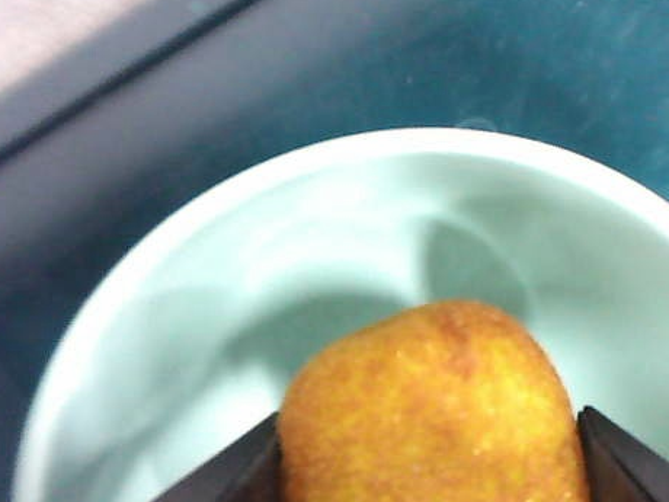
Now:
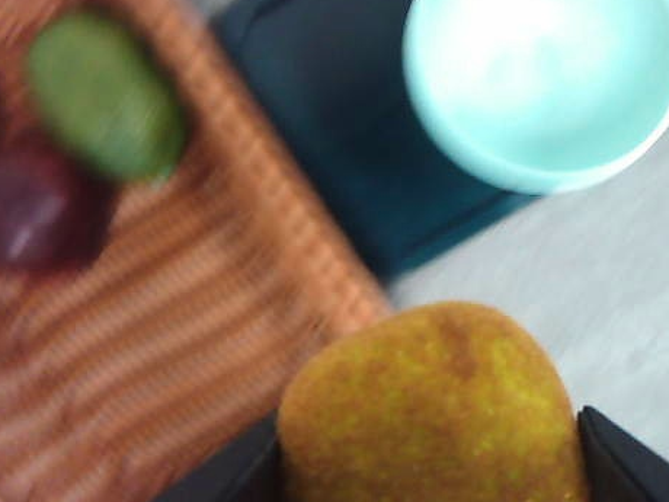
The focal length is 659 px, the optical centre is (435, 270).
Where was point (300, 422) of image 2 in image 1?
moved
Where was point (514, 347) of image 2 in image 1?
moved
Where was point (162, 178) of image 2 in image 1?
out of view
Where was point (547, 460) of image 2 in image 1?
moved
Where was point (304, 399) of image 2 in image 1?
moved
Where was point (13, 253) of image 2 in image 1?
out of view
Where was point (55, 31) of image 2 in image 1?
out of view
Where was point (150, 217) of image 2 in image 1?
out of view
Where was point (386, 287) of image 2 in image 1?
out of view
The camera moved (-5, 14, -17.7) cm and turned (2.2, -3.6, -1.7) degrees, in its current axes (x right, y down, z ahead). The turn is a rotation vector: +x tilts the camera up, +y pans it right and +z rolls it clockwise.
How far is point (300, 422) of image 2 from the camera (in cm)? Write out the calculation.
Match in image 1: it moved, so can't triangulate
Depth ~ 11.1 cm
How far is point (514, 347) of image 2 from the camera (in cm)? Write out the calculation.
Match in image 1: it moved, so can't triangulate
Depth ~ 12.0 cm
